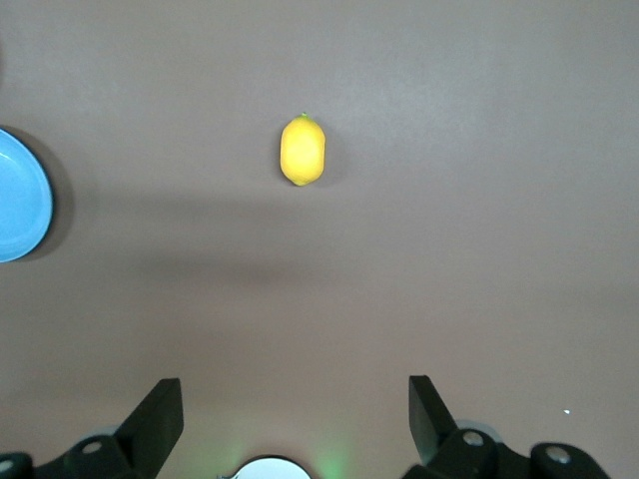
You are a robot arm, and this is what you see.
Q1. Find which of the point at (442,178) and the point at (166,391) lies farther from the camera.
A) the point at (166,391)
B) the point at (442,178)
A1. B)

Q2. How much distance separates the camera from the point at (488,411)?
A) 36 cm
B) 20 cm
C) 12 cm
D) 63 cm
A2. D)

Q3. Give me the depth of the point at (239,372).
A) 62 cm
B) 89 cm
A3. A)

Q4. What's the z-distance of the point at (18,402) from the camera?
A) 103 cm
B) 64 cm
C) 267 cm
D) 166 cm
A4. B)

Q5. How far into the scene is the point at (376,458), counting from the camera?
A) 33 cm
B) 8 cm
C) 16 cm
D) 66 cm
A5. D)

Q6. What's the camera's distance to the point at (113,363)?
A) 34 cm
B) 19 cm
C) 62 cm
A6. C)

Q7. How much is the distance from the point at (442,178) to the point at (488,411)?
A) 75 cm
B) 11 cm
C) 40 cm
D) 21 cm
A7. C)

